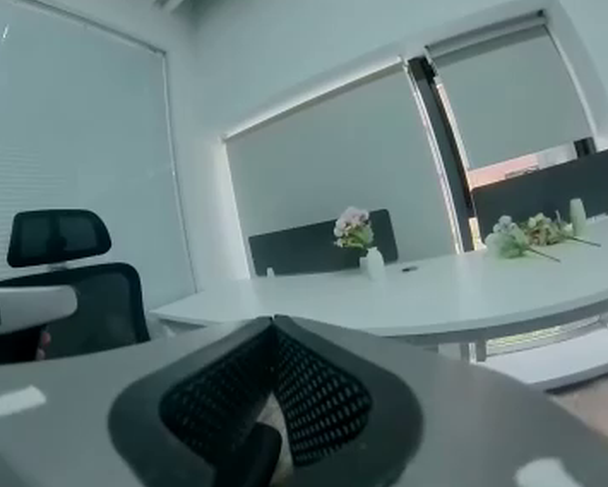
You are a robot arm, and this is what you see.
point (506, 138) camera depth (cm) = 97.7
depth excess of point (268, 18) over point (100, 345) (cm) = 49.0
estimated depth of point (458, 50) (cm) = 96.5
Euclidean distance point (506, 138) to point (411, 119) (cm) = 46.2
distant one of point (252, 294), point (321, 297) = point (252, 294)
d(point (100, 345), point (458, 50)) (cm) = 195.2
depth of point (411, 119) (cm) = 112.1
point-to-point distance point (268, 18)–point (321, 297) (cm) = 159.6
